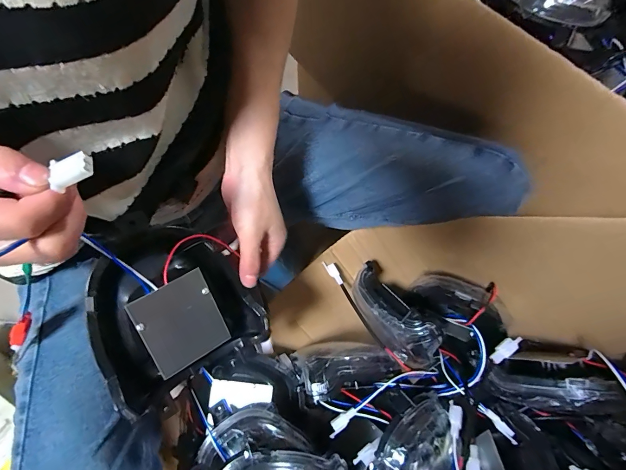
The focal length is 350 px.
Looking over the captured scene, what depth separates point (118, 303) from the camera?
0.269 meters

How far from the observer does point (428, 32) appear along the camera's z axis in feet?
1.255

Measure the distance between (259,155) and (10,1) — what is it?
180 millimetres

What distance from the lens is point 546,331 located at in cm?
42.2

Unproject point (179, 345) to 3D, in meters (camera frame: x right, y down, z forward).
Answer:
(-0.112, 0.092, 0.281)

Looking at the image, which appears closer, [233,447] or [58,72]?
[58,72]

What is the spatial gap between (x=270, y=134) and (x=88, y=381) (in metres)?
0.267

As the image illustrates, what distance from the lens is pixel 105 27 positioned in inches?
6.31

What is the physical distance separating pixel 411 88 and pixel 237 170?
237mm

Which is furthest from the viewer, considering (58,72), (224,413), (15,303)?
(15,303)

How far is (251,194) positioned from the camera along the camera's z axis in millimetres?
301

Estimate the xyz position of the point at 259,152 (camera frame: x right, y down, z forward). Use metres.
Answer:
(-0.047, -0.070, 0.301)

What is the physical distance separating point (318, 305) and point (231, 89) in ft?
1.004

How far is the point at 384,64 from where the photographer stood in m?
0.433

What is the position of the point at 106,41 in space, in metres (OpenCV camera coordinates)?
(-0.099, -0.093, 0.166)

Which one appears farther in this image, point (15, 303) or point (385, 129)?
point (15, 303)

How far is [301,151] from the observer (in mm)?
395

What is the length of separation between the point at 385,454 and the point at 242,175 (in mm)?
300

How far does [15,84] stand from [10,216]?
0.224 feet

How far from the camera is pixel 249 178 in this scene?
0.302 m

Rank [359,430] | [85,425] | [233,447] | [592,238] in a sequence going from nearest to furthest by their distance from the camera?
[85,425], [592,238], [233,447], [359,430]

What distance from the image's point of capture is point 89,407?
281 mm
